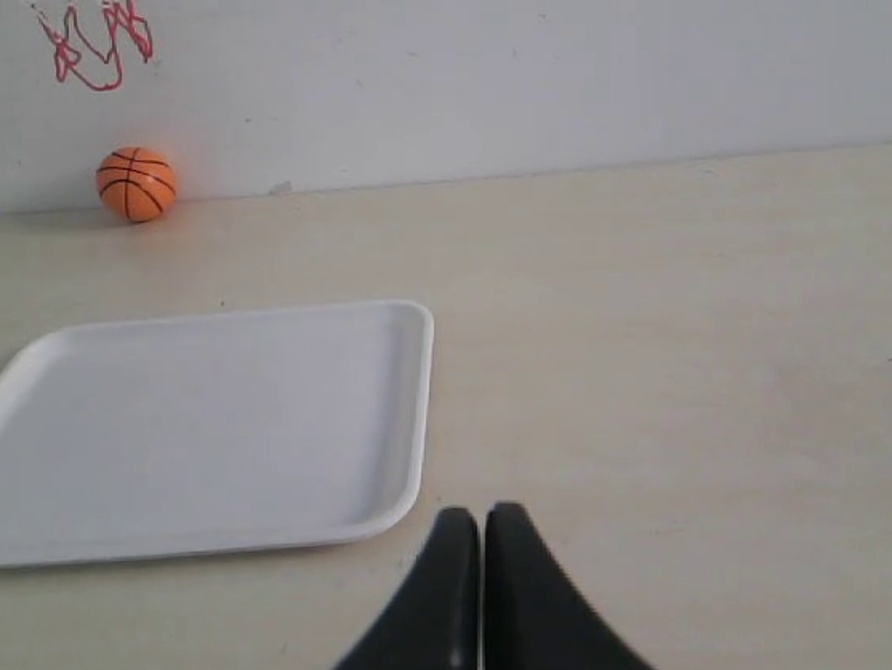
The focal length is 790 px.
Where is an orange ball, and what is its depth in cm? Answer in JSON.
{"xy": [135, 177], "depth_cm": 62.9}
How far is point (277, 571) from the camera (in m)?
0.34
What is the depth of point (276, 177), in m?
0.67
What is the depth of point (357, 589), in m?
0.33
